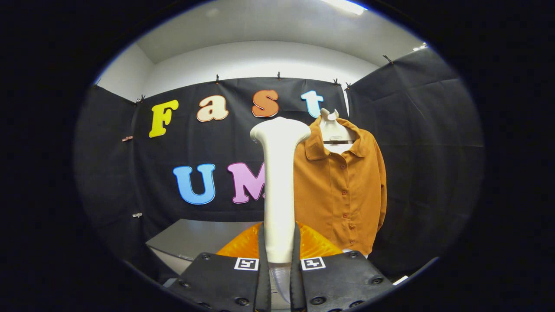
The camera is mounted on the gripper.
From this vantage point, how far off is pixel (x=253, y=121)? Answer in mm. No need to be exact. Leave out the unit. 940
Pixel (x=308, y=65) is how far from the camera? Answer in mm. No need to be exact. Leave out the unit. 1110
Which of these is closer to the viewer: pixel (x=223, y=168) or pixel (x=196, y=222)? pixel (x=196, y=222)
